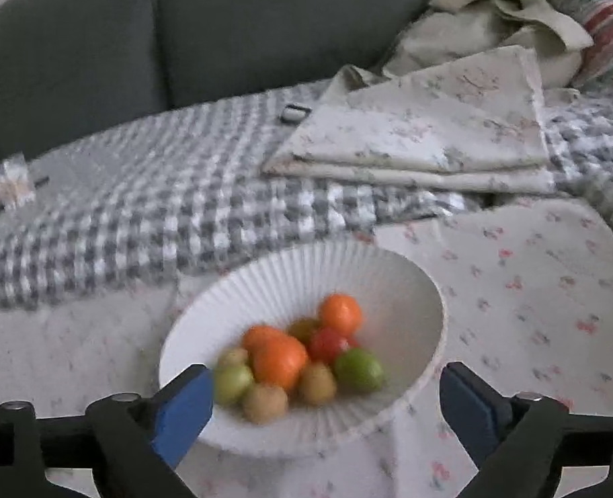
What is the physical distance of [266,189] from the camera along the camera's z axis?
55.1 cm

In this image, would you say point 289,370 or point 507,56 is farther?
point 507,56

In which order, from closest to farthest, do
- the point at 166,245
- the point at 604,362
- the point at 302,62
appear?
the point at 604,362, the point at 166,245, the point at 302,62

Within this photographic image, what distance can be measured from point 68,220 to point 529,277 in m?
0.544

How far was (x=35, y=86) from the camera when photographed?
1.031m

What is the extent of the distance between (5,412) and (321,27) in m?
0.915

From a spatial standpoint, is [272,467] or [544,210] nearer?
[272,467]

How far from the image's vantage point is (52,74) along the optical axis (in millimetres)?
1018

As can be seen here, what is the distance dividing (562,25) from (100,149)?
0.807 metres

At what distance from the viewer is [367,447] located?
0.308m

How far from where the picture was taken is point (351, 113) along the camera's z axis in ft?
2.109

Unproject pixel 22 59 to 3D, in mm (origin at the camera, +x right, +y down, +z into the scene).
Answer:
(-703, -464, 1030)

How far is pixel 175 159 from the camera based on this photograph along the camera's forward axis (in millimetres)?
696

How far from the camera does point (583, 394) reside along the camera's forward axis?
10.88 inches

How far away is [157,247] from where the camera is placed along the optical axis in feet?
1.783

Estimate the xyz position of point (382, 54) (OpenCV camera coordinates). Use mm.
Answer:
(136, -355, 863)

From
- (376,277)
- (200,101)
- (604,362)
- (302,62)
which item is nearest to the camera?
(604,362)

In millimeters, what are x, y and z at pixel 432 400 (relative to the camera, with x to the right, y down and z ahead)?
(85, 104, 325)

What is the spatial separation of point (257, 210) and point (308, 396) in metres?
0.258

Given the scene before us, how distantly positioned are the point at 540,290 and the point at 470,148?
20.1cm

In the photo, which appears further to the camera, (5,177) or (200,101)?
(200,101)

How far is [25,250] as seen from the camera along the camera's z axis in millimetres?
591

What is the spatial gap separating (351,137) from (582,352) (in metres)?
0.358
